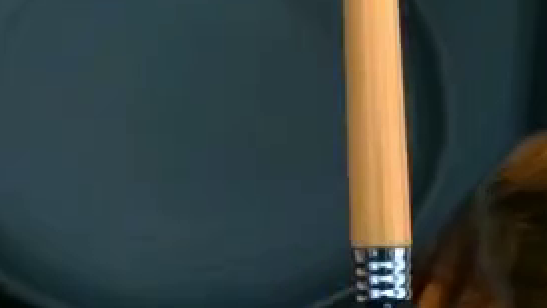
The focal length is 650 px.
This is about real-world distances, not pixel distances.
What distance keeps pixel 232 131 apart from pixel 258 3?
0.256 feet

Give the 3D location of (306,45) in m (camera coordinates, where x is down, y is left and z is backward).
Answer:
(-0.056, -0.018, -0.343)

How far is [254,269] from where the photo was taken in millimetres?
272

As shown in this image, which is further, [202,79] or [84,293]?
[202,79]

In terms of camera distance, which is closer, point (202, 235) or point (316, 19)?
point (202, 235)

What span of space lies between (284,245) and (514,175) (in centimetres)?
10.7

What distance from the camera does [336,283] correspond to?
10.58 inches

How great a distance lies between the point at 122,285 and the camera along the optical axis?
9.89 inches

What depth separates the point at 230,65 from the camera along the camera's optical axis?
32.9 centimetres

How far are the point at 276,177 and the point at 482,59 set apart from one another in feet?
0.54

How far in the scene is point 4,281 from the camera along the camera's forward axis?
232mm

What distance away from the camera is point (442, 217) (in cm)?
32.7

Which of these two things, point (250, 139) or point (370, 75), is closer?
point (370, 75)

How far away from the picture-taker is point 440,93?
0.31 m

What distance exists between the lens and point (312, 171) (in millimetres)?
308

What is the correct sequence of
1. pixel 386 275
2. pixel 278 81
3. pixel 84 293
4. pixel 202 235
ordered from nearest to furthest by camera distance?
pixel 386 275 → pixel 84 293 → pixel 202 235 → pixel 278 81

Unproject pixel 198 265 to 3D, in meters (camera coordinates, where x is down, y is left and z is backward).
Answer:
(0.046, 0.030, -0.268)

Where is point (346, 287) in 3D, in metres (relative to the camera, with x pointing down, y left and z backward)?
(0.056, -0.031, -0.265)

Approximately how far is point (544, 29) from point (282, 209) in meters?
0.22

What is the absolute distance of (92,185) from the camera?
27.9cm

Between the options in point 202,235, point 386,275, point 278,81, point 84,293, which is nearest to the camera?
point 386,275

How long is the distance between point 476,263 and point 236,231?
0.12 metres

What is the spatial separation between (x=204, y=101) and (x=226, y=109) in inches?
0.43
